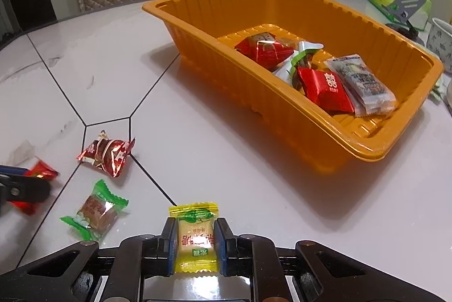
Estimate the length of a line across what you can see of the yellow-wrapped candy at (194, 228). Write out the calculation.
True size ≈ 4.0 cm
Edge pixels: (193, 203), (196, 273)
Apparent size = √((196 - 193)² + (273 - 203)²) = 70 px
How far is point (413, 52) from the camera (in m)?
0.207
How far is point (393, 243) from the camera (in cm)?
15.5
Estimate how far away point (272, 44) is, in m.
0.254
